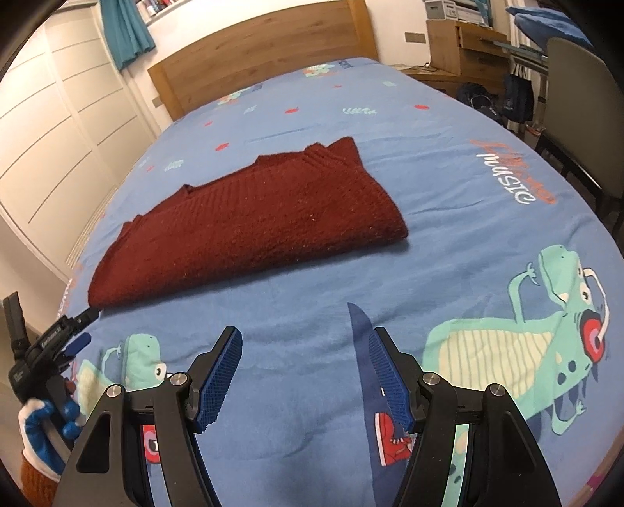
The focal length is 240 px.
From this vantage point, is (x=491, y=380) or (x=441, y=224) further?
(x=441, y=224)

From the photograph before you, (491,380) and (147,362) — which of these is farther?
(147,362)

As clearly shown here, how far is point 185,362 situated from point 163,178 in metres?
0.568

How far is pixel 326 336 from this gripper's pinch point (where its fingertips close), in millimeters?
84

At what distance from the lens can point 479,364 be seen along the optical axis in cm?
15.4

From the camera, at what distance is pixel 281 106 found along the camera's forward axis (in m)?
0.688

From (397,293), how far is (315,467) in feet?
0.566

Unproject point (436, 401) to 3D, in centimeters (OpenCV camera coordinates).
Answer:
(4.1, 4.3, 6.0)

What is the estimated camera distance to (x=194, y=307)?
0.267 meters

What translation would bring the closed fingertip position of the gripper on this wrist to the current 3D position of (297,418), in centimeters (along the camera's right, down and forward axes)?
(-0.9, 9.1, 4.5)

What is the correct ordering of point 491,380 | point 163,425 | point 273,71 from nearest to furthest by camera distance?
point 163,425 < point 491,380 < point 273,71

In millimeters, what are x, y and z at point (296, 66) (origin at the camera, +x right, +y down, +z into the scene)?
(-67, -1306, 1163)

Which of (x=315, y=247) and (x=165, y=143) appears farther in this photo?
(x=165, y=143)

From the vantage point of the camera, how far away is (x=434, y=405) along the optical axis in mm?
59

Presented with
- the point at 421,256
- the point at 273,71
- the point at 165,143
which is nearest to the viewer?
the point at 421,256

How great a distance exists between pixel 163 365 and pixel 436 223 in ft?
1.180

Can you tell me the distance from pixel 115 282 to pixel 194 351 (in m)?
0.219

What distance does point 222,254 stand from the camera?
0.845ft

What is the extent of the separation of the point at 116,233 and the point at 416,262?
0.656m

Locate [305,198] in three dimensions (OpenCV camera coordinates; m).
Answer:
(-0.003, -0.082, 0.283)

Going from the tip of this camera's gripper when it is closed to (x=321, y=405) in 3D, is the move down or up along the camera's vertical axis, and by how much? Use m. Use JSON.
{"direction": "down", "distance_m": 0.078}

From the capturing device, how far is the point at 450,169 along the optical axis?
0.301 metres

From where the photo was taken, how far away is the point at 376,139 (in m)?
0.399

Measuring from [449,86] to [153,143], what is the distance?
1797 mm

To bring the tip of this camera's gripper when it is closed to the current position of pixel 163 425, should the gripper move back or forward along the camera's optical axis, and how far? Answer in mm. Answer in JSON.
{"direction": "back", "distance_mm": 80}

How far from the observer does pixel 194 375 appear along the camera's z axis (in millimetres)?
75

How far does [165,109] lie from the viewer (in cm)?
128.9
